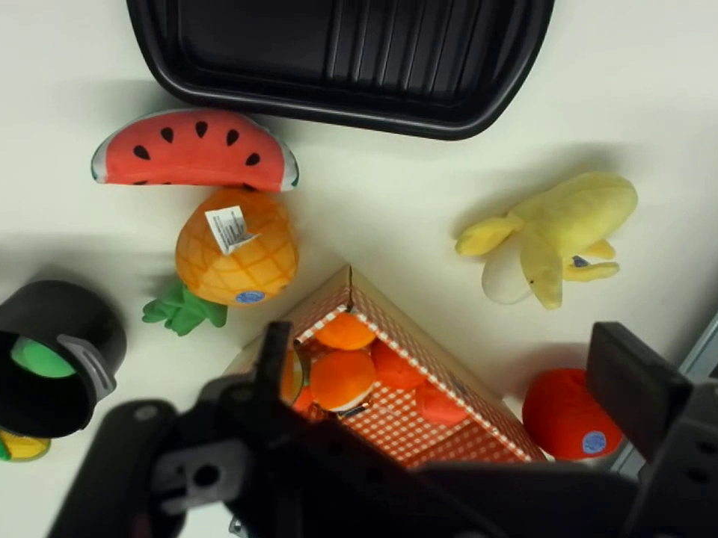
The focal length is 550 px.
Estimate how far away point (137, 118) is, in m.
0.40
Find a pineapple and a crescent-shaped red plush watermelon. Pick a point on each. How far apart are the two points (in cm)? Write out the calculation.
Pineapple: at (241, 279), depth ≈ 36.5 cm
Crescent-shaped red plush watermelon: at (205, 146), depth ≈ 36.4 cm
Gap in the image plane ≈ 9.1 cm
Depth gap = 36.5 − 36.4 = 0.1 cm
Total distance = √(gap in the image plane² + depth gap²) = √(9.1² + 0.1²) = 9.1 cm
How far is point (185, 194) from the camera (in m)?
0.43
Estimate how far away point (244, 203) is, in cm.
36.4
